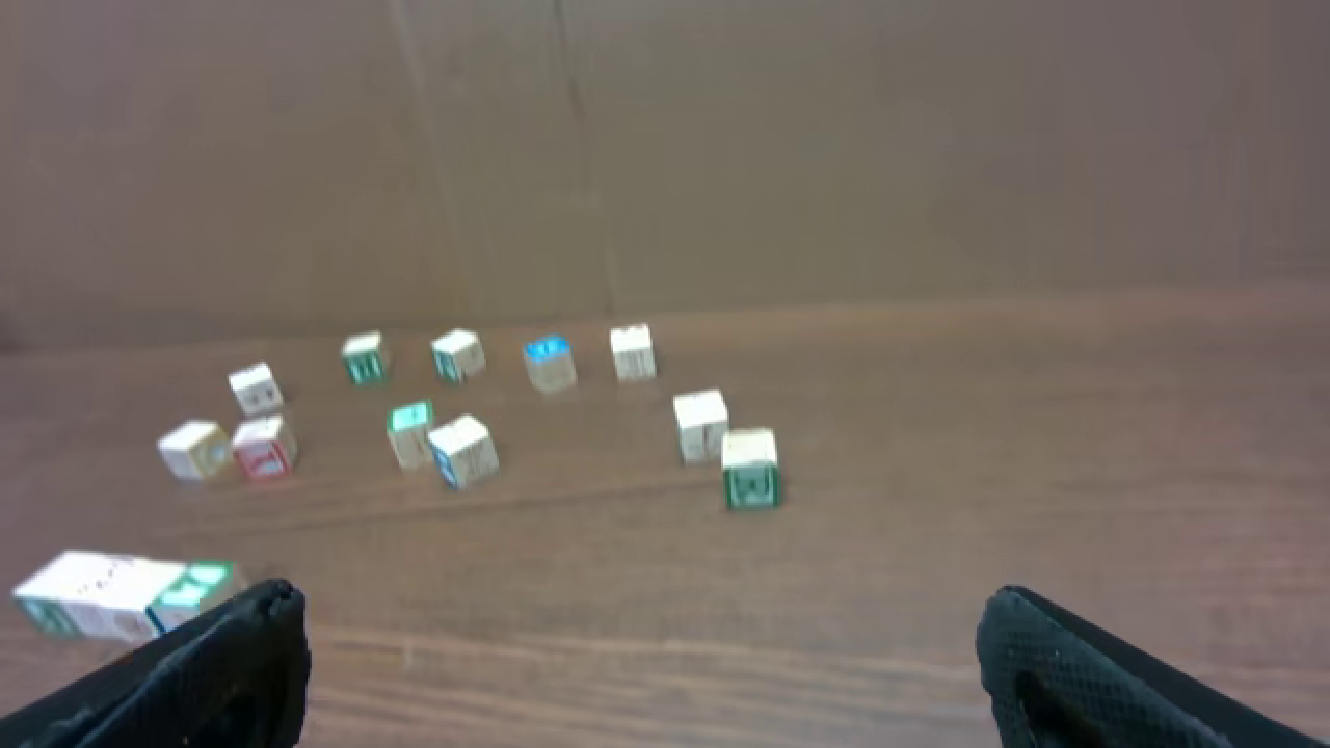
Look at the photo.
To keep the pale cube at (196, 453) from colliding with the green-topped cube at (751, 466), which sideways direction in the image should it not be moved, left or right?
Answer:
Right.
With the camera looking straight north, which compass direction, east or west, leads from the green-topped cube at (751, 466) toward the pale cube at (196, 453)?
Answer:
West.
